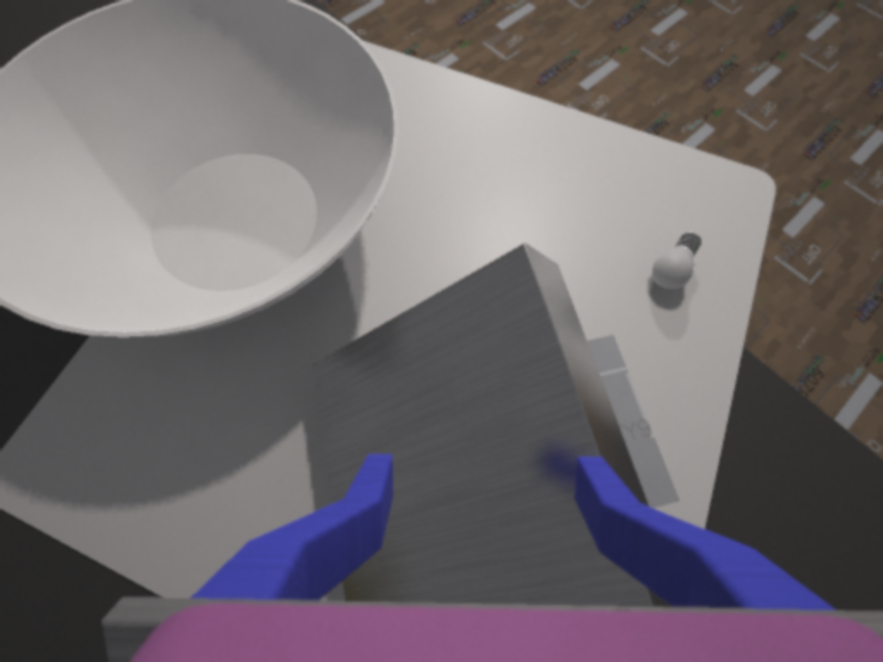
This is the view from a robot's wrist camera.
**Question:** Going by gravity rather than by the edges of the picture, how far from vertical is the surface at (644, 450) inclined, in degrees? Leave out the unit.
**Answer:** 90

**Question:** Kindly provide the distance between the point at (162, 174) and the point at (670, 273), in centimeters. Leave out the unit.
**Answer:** 34.7

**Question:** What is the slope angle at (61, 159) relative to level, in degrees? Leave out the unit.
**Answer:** 51

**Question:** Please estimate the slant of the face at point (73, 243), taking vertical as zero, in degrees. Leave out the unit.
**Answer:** 41

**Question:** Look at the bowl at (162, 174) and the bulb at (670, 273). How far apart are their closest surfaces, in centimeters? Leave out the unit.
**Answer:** 17.6

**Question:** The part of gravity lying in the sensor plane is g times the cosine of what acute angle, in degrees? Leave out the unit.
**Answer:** 68

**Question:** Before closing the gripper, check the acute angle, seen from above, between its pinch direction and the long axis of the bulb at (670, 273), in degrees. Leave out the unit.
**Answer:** 54

